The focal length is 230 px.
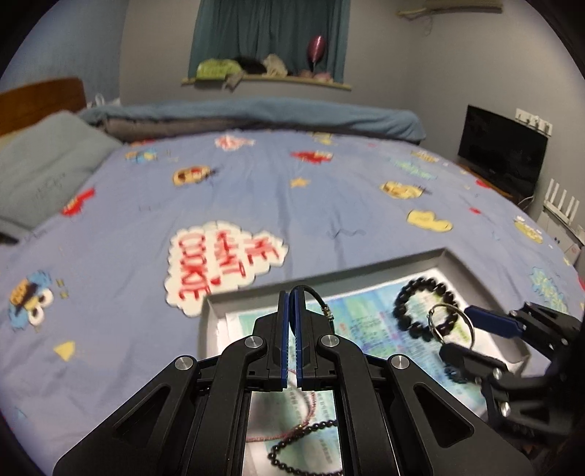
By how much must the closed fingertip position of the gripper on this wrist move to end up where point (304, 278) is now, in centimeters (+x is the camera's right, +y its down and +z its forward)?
(1.0, -0.2, 7.2)

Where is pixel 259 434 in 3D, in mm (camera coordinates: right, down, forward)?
(-24, 137, 116)

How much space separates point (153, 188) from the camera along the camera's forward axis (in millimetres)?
404

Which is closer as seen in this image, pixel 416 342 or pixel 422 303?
pixel 416 342

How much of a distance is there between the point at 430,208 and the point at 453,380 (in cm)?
37.3

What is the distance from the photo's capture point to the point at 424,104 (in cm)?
161.6

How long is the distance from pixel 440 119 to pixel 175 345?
2.255m

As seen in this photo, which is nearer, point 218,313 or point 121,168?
point 218,313

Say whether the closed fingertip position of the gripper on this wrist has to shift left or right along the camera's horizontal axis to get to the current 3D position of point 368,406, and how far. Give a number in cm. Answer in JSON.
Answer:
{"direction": "right", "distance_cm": 2.1}

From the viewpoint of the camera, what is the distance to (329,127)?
0.942 metres

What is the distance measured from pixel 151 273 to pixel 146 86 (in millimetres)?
2159

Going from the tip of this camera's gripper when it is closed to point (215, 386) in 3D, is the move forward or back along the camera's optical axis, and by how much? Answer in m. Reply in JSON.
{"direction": "back", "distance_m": 0.075}

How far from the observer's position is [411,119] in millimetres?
976

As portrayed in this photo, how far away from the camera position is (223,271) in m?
0.244

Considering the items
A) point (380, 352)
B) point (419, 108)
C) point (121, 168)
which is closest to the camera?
point (380, 352)

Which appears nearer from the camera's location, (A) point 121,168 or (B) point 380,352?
(B) point 380,352

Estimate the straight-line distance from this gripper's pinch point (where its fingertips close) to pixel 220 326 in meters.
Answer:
0.098

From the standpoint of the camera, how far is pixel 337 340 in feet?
0.254

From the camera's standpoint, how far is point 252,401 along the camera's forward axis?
139mm

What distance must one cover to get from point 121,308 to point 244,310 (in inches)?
5.46

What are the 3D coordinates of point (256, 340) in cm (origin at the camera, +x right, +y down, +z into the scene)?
(-1.4, 3.7, 7.8)

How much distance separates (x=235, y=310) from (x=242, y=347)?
132mm

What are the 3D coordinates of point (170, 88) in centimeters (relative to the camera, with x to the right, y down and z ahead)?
(-108.9, -137.5, 144.5)

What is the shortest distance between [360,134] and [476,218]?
0.742 metres

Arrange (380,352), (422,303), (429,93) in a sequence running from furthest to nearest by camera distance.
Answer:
(429,93)
(422,303)
(380,352)

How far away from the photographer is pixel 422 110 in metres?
1.669

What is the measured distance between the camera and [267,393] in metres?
0.145
